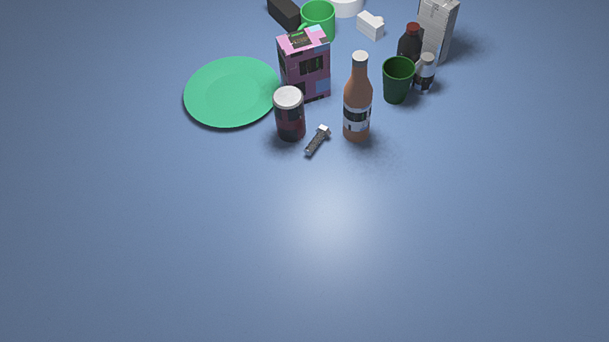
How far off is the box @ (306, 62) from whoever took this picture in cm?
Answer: The estimated depth of the box @ (306, 62) from the camera is 102.5 cm.
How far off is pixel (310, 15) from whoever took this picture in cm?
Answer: The estimated depth of pixel (310, 15) from the camera is 125.5 cm.
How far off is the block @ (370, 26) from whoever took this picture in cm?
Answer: The estimated depth of the block @ (370, 26) from the camera is 121.6 cm.
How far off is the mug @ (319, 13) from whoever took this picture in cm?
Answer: The estimated depth of the mug @ (319, 13) from the camera is 125.6 cm.
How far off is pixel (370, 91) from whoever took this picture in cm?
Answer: The estimated depth of pixel (370, 91) from the camera is 94.9 cm.
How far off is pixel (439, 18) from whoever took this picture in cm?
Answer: The estimated depth of pixel (439, 18) from the camera is 107.3 cm.
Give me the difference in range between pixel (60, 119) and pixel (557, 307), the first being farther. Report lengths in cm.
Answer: Relative to the camera, pixel (60, 119) is deeper than pixel (557, 307) by 31.1 cm.
